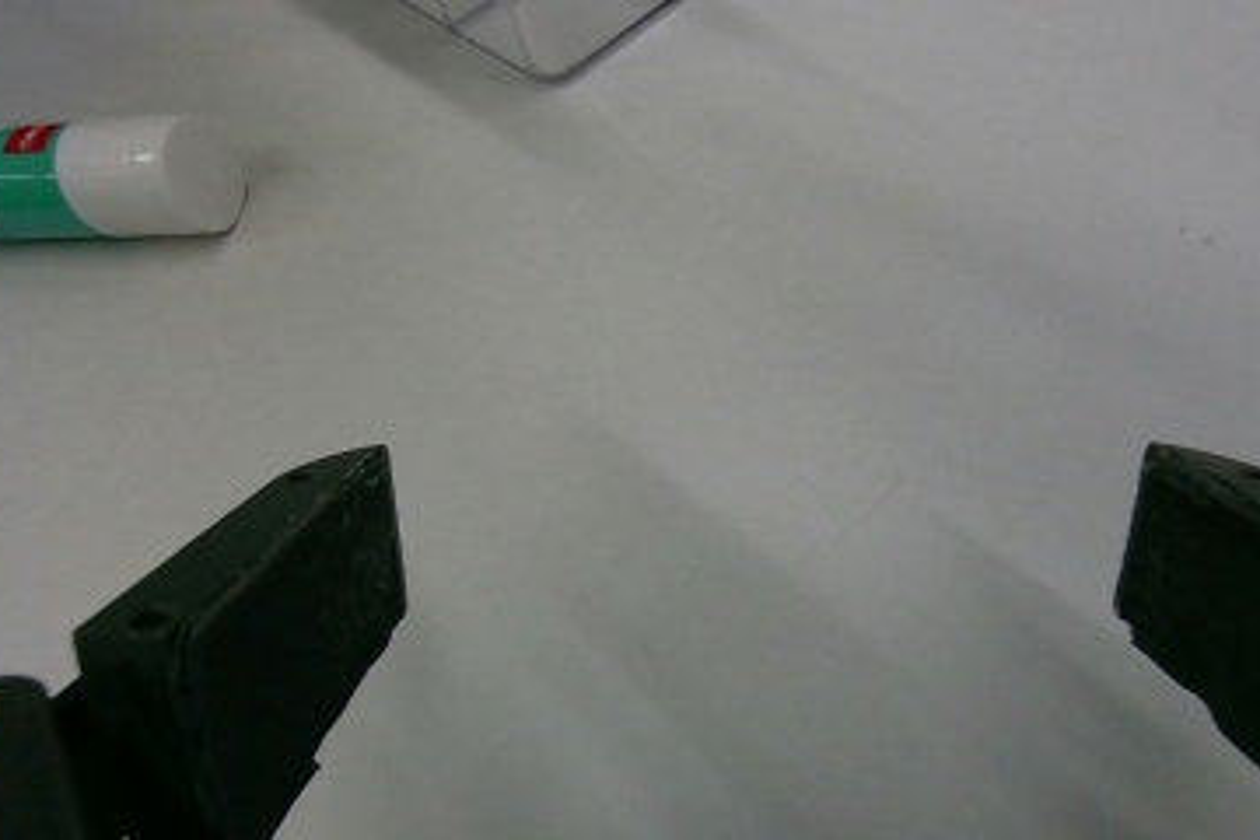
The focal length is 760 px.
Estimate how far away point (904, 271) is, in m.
0.15
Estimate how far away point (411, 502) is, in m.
0.14
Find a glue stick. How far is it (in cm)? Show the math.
Pixel: (89, 176)
Endpoints: (95, 121), (98, 237)
Span in pixels = √((98 − 95)² + (237 − 121)²) = 116 px
Actual span ≈ 2.5 cm
Depth = focal length × actual span ÷ span in pixels = 760 × 2.5 ÷ 116 = 16.4 cm
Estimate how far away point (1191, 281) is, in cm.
14.3
